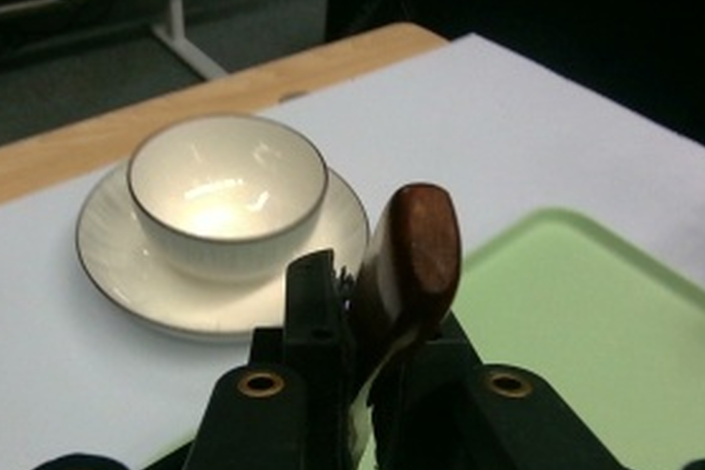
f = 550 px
- Hey, how wide's the white bowl at (228, 173) (cm)?
= 10.8
- How far away from the viewer does the green tray at (680, 380) sit (cm)?
= 33.1
